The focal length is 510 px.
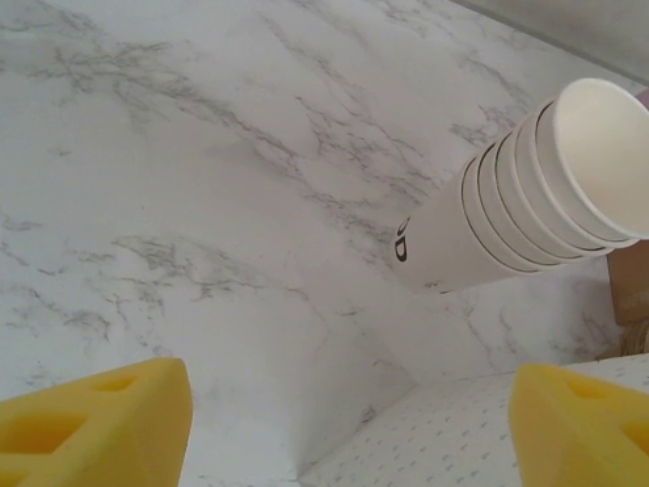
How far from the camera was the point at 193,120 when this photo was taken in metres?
0.374

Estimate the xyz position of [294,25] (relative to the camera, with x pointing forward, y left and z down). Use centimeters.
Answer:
(44.1, 2.6, -19.0)

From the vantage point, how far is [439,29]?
20.39 inches

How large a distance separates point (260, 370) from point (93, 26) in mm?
269

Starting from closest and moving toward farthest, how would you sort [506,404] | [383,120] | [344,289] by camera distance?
[506,404] < [344,289] < [383,120]

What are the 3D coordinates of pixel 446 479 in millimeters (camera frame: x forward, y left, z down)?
(201, -48, 93)

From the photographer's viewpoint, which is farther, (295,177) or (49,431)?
(295,177)

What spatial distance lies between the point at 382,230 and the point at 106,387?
34.0 cm

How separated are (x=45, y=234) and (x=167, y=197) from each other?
76mm

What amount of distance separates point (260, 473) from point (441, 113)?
344mm

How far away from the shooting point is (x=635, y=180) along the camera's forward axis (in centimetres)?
27.3

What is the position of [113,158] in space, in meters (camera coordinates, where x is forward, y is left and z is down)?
(0.342, 0.140, -0.057)

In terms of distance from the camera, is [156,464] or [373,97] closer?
[156,464]

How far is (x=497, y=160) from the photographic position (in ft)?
0.921

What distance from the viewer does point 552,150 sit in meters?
0.235

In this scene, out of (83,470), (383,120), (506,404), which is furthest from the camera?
(383,120)

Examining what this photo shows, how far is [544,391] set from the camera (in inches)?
3.16

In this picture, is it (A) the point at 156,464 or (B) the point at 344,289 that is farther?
(B) the point at 344,289

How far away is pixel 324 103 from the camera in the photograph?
0.427 m

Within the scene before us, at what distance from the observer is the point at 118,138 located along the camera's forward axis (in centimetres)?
34.8

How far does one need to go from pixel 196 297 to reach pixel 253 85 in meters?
0.176

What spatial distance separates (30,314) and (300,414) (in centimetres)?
17.2

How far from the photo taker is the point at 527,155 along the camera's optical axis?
0.251m
